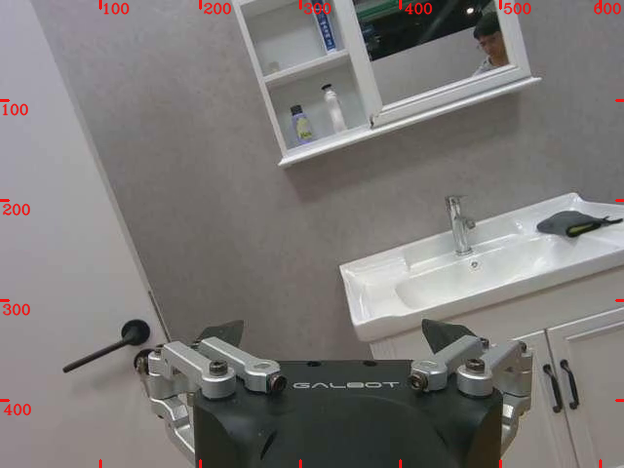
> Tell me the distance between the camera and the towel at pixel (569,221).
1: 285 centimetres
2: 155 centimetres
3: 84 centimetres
3
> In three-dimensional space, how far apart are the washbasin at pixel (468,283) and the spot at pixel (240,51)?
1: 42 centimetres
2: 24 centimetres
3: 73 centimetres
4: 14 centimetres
3
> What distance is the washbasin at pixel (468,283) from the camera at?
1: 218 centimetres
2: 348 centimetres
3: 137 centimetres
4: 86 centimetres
4
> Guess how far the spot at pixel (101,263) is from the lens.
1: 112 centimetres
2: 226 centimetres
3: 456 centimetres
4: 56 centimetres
4
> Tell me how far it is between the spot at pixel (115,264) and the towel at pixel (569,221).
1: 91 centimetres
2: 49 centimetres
1
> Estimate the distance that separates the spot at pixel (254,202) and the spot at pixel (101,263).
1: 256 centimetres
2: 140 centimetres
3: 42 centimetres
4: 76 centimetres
3
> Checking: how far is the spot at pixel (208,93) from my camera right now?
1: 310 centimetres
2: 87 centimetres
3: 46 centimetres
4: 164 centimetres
2
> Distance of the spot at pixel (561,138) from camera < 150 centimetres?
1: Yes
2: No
1
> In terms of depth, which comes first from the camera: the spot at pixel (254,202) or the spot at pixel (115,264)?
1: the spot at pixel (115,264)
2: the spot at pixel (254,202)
1
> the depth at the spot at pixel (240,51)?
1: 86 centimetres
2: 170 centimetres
1
